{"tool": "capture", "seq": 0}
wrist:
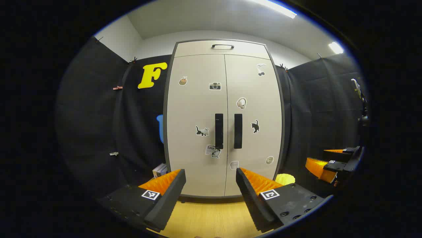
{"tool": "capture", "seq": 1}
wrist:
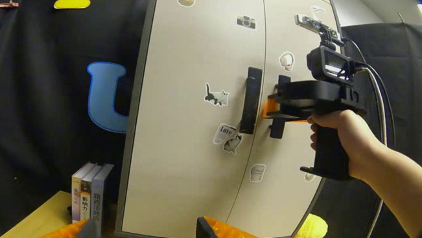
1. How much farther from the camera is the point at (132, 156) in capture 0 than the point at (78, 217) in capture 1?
0.255 m
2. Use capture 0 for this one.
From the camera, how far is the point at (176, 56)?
approximately 0.418 m
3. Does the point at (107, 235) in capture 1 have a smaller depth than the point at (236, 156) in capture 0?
no
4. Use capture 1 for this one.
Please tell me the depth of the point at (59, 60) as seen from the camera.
approximately 0.636 m
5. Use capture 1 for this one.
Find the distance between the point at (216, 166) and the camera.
approximately 0.445 m
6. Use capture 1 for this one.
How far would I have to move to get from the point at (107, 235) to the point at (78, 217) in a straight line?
approximately 0.126 m
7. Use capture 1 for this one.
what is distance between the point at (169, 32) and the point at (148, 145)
approximately 0.266 m
